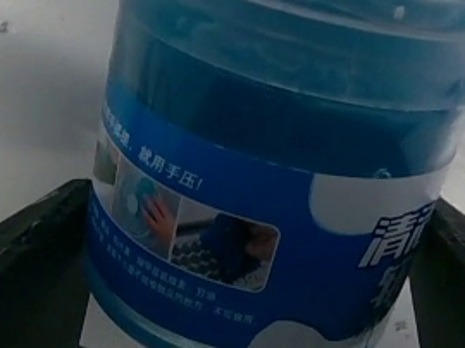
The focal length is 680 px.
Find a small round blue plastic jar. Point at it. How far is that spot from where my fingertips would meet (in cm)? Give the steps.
Where the fingertips would meet: pixel (251, 202), depth ≈ 14.9 cm
Small round blue plastic jar: pixel (300, 59), depth ≈ 9.7 cm
Ahead = object depth − fingertip depth = 9.7 − 14.9 = -5.2 cm
Right of the fingertips ≈ 0.9 cm
Down from the fingertips ≈ -2.6 cm
Total distance = √(ahead² + right² + down²) = √((-5.2)² + 0.9² + (-2.6)²) = 5.9 cm
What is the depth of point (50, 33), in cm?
14.8
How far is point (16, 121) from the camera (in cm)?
15.6
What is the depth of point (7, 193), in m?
0.163
